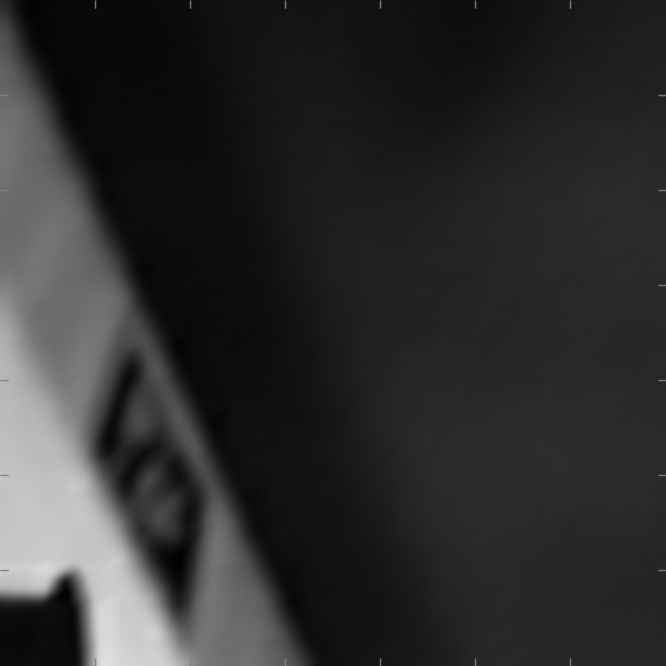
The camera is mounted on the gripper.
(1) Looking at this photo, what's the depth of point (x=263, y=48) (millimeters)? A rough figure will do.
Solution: Looking through the camera, point (x=263, y=48) is about 120 mm away.
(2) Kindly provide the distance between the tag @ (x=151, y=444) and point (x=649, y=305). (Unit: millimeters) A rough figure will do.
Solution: Point (x=649, y=305) lies at a distance from the tag @ (x=151, y=444) of about 90 mm.
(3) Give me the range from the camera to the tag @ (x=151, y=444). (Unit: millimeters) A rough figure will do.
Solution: The depth of the tag @ (x=151, y=444) is 123 mm.
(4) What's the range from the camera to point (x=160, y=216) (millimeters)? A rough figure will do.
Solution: From the viewpoint of this photo, point (x=160, y=216) is 125 mm away.
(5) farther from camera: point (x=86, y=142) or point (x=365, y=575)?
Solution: Of point (x=86, y=142) and point (x=365, y=575), the more distant from the viewpoint is point (x=365, y=575).
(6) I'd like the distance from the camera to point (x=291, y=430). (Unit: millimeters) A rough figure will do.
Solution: In camera coordinates, point (x=291, y=430) has a depth of 136 mm.
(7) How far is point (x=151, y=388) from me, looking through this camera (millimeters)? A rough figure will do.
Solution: The range from the camera to point (x=151, y=388) is 126 mm.
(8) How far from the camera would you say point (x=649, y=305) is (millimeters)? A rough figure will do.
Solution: From the viewpoint of this photo, point (x=649, y=305) is 135 mm away.
